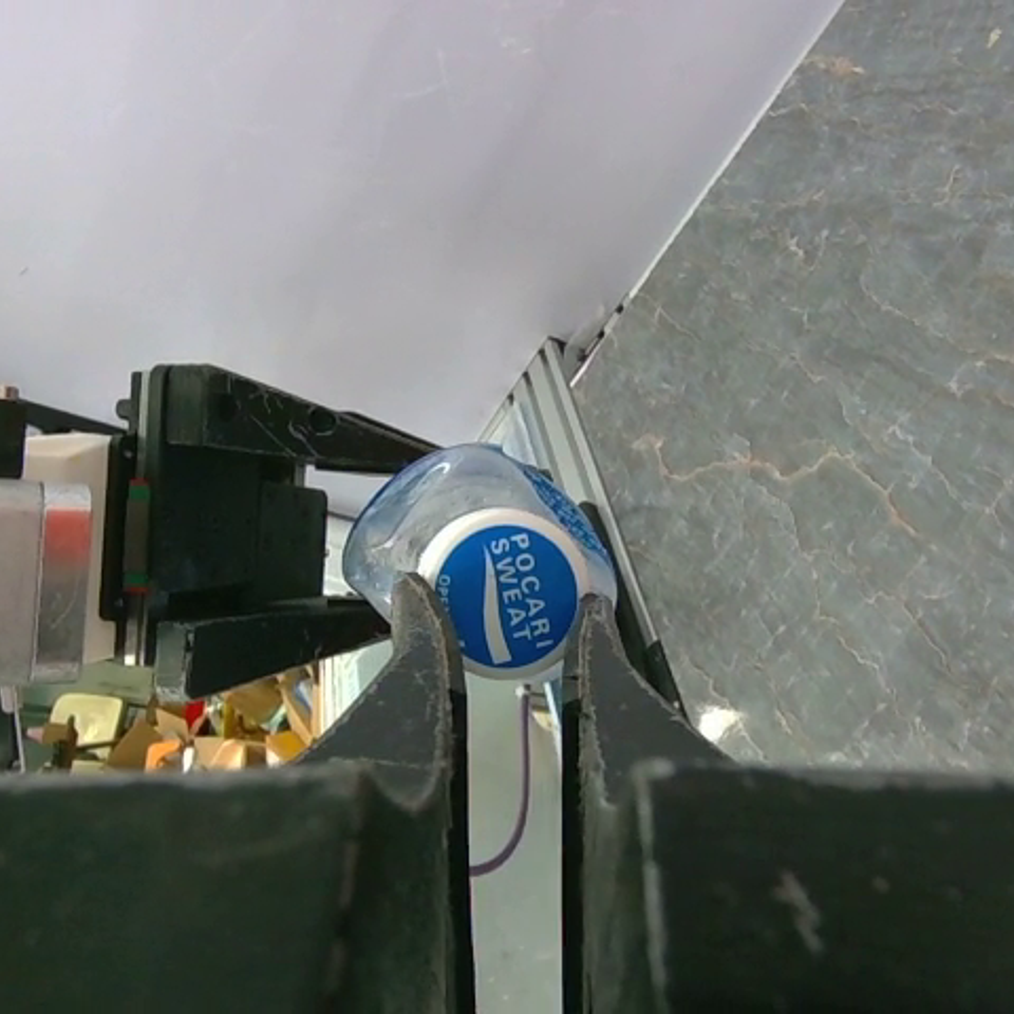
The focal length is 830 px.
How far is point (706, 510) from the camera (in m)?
0.550
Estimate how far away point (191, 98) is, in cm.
59.7
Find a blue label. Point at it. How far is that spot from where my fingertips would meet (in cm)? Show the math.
Where the fingertips would meet: pixel (521, 607), depth ≈ 14.9 cm
Blue label: pixel (505, 581), depth ≈ 14.8 cm
Forward = object depth − fingertip depth = 14.8 − 14.9 = -0.1 cm
Right of the fingertips ≈ -0.3 cm
Down from the fingertips ≈ -0.5 cm
Total distance = √(forward² + right² + down²) = √((-0.1)² + (-0.3)² + (-0.5)²) = 0.6 cm
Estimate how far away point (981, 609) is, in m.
0.373
